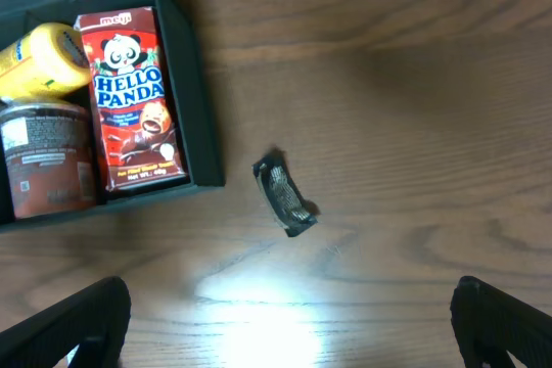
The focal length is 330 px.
Q: To get to the red snack box at pixel (134, 123), must the container at pixel (43, 127) move right or left in the picture?
A: right
Q: Will moving the gripper forward by 6 inches overshoot the container at pixel (43, 127) at the fingertips?
A: No.
